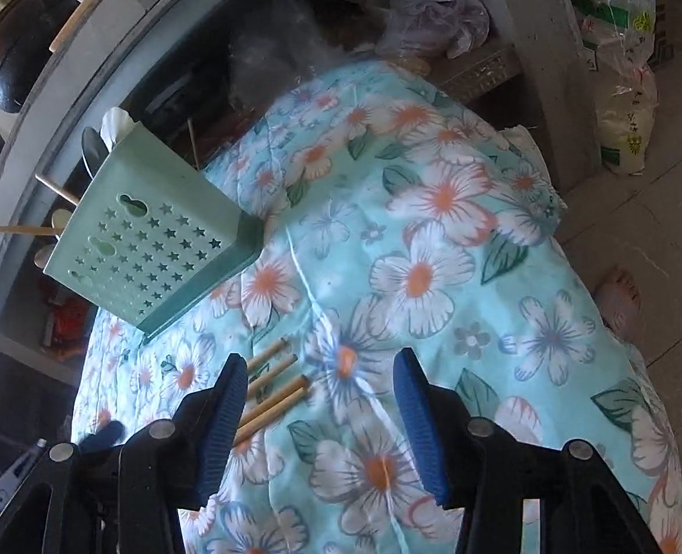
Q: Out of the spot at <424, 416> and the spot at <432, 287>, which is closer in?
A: the spot at <424, 416>
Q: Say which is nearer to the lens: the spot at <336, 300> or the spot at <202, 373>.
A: the spot at <336, 300>
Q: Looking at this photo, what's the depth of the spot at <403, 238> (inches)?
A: 8.4 inches
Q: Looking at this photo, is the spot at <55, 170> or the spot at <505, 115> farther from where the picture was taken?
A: the spot at <505, 115>
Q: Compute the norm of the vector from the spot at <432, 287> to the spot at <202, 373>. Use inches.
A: 7.0 inches
